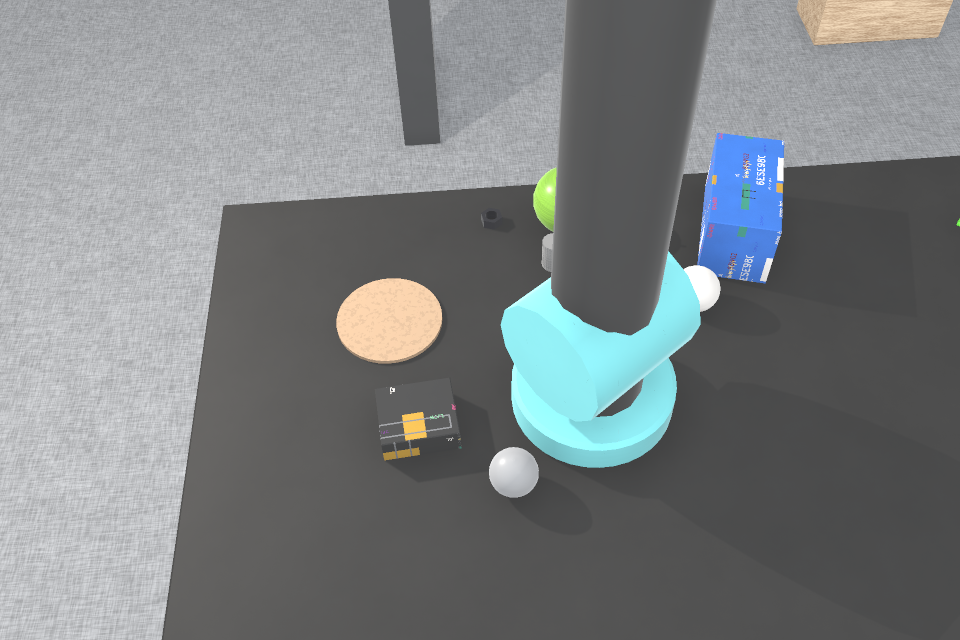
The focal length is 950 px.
The box at pixel [742, 207] appears at a camera distance of 86.3 centimetres.
The camera sees the coaster at pixel [389, 320] at a depth of 87.9 centimetres.
From where the picture was taken, the point at [125, 38] is about 258.3 centimetres away.
In the real scene, the point at [72, 281] and the coaster at pixel [389, 320] are separated by 140.2 centimetres, point to point.
From the lens, the ball at pixel [513, 472] is about 73.8 centimetres away.
The camera depth at the point at [425, 326] is 87.3 centimetres.
Looking through the camera, the point at [589, 417] is about 71.2 centimetres away.
